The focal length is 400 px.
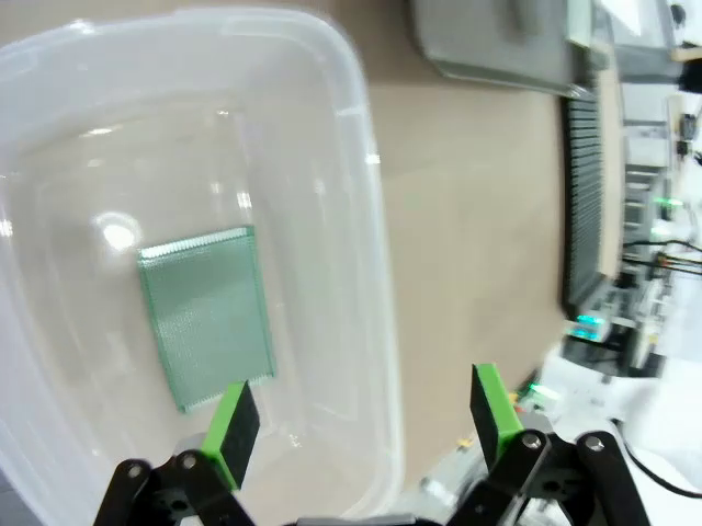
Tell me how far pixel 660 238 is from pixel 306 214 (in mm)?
2474

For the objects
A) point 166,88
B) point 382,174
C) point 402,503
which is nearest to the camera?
point 166,88

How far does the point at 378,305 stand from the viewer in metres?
0.223

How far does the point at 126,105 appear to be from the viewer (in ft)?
0.655

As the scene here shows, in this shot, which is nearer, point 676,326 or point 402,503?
point 402,503

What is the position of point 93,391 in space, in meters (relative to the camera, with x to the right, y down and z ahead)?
(-0.170, 0.081, 0.216)

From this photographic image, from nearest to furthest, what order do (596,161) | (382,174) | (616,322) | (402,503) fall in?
1. (382,174)
2. (596,161)
3. (402,503)
4. (616,322)

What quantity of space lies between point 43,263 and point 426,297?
34.4 cm

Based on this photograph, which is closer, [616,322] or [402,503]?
[402,503]

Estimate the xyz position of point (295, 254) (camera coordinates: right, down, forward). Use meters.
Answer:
(-0.039, -0.010, 0.282)

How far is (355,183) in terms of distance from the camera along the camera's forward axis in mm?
204

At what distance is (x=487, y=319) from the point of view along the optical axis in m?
0.497

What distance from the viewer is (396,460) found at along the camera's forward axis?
26.7cm

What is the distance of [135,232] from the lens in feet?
0.726

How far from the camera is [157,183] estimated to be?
22.4cm

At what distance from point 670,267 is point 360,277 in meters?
2.658

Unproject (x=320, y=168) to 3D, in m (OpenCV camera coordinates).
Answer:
(-0.017, -0.057, 0.218)

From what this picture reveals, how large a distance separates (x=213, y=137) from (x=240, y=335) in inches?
5.54

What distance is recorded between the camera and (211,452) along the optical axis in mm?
99

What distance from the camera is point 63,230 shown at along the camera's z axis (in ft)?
0.628

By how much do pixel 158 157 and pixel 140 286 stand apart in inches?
3.24

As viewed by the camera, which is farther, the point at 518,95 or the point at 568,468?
the point at 518,95

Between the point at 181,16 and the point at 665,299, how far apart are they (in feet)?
9.263
